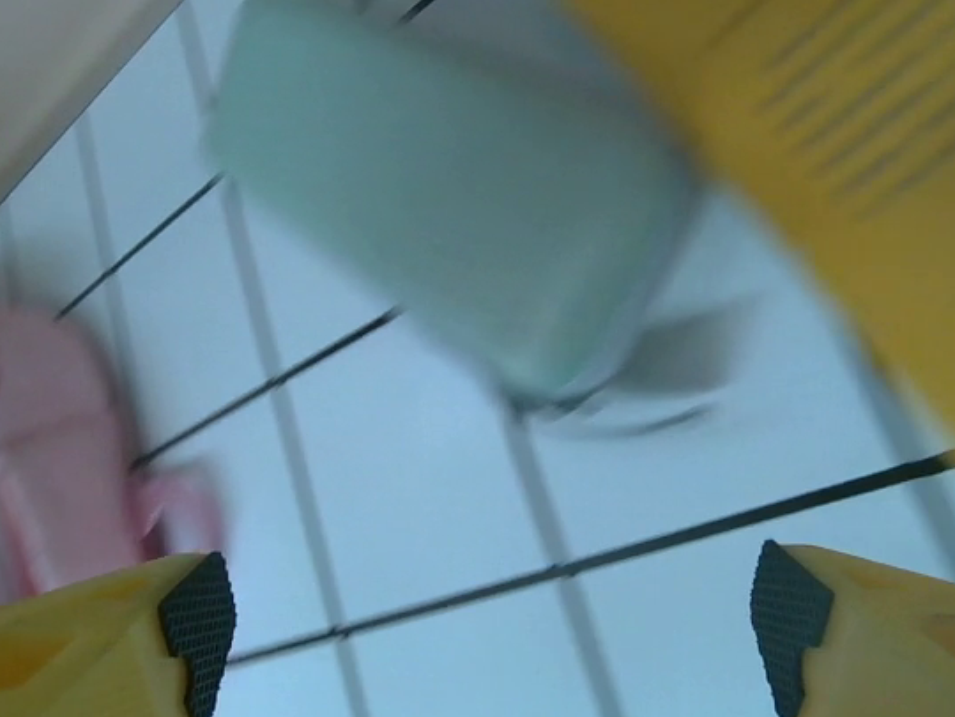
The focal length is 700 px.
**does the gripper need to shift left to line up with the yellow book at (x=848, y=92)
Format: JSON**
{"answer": false}

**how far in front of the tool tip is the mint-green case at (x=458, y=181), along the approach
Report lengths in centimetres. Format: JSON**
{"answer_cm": 11.4}

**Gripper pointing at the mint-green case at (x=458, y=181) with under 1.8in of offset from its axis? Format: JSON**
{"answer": true}

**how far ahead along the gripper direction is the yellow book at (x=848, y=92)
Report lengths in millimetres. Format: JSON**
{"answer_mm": 103}

